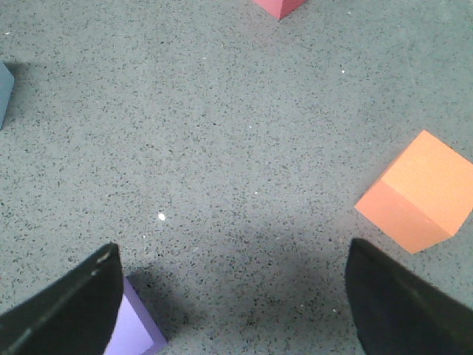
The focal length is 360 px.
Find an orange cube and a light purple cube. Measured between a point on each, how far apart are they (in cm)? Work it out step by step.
Orange cube: at (419, 203), depth ≈ 25.8 cm
Light purple cube: at (137, 336), depth ≈ 21.5 cm
Offset across the image ≈ 20.1 cm
Depth offset = 25.8 - 21.5 = 4.3 cm
Straight-line distance = √(offset across the image² + depth offset²) = √(20.1² + 4.3²) = 20.6 cm
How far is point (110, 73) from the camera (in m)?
0.369
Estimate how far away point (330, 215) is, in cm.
31.6
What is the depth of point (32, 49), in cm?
37.7
